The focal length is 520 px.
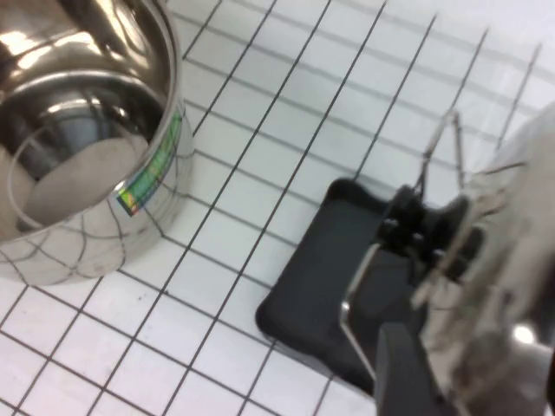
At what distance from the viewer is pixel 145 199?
0.349 metres

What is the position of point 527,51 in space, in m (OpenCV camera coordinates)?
(0.226, -0.151, 0.476)

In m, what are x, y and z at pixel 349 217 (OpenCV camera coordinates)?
(0.060, -0.002, 0.427)

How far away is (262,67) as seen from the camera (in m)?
0.485

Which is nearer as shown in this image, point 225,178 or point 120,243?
point 120,243

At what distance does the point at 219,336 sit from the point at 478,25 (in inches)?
14.19

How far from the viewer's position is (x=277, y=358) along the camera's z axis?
1.287 ft

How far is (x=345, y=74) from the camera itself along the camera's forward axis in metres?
0.479

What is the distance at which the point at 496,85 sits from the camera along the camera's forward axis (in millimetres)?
467

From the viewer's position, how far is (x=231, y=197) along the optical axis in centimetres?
44.0

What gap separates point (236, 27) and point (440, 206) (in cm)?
25.3

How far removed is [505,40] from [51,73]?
397mm

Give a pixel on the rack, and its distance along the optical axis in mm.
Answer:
[316,285], 409 mm

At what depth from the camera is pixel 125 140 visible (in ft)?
1.493

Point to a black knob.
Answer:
(417, 230)

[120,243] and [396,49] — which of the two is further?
[396,49]

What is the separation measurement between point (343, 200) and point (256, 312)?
0.116m

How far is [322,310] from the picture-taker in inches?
15.84

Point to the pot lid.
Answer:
[520, 200]
